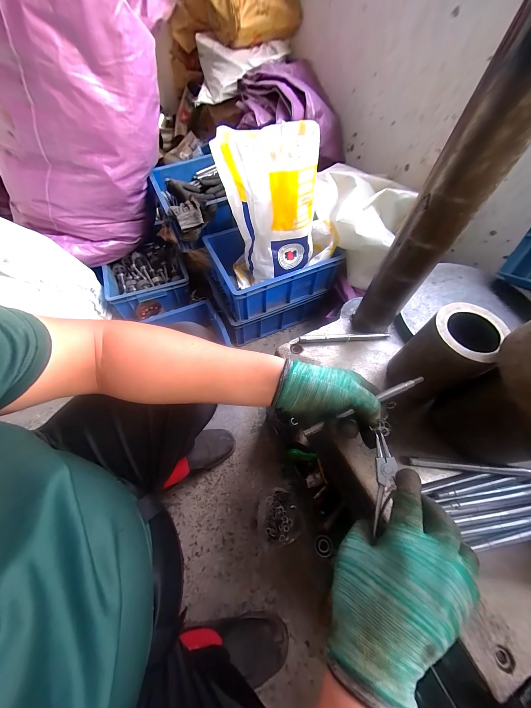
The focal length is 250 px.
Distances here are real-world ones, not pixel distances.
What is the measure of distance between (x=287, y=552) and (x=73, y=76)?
1238 millimetres

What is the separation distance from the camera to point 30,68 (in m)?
0.56

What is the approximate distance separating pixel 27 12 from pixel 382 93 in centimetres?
92.7

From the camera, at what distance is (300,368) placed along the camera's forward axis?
299 mm

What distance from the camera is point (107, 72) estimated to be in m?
0.57

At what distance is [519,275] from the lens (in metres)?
0.46

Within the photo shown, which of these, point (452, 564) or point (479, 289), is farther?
point (479, 289)

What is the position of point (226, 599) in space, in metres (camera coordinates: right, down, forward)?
(-0.095, 0.599, 0.602)

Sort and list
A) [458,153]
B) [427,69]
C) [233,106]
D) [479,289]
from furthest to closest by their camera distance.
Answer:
[233,106], [427,69], [479,289], [458,153]

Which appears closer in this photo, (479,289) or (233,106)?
(479,289)

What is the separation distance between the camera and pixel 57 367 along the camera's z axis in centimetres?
27.3

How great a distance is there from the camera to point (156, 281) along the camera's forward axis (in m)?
0.97

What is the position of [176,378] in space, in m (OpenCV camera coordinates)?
(-0.112, 0.031, 0.310)

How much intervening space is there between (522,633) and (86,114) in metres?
1.20

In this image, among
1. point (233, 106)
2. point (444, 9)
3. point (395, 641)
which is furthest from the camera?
point (233, 106)

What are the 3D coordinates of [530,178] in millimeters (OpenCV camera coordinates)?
(641, -424, 597)

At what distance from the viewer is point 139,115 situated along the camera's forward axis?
0.67 metres

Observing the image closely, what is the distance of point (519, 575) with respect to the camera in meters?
0.29

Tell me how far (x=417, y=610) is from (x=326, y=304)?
0.84 metres

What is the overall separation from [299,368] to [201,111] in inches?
51.05

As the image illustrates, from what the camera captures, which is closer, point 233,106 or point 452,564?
point 452,564

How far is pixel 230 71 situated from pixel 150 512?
4.931 ft

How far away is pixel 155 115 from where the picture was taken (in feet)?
2.31
